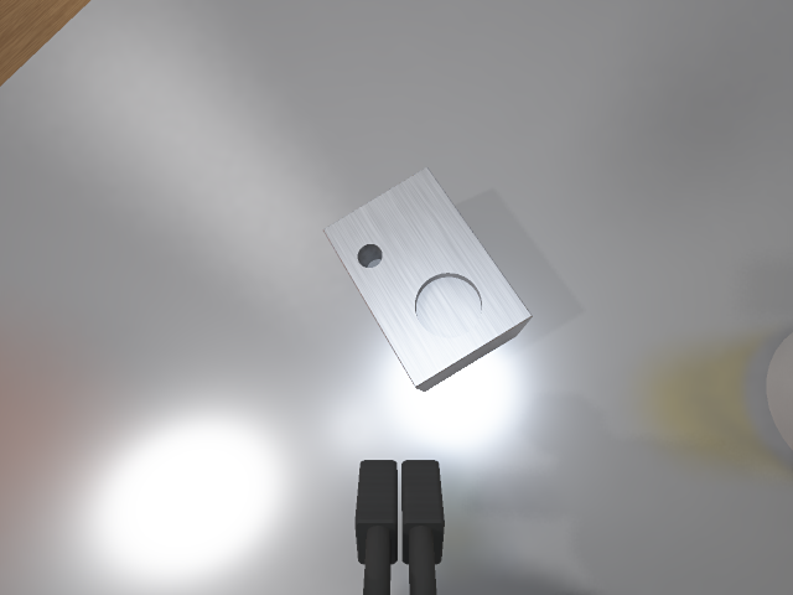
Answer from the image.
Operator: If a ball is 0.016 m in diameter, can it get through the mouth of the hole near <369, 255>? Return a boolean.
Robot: false
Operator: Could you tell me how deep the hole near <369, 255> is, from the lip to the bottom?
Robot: approx. 0.018 m
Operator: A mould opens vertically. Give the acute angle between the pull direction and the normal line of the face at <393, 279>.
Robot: approx. 0°
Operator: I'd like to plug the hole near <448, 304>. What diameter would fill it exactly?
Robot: approx. 0.024 m
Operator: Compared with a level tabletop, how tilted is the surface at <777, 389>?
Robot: approx. 90°
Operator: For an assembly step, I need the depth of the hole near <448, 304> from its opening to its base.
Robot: approx. 0.006 m
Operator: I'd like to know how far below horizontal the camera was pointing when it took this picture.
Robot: approx. 74°
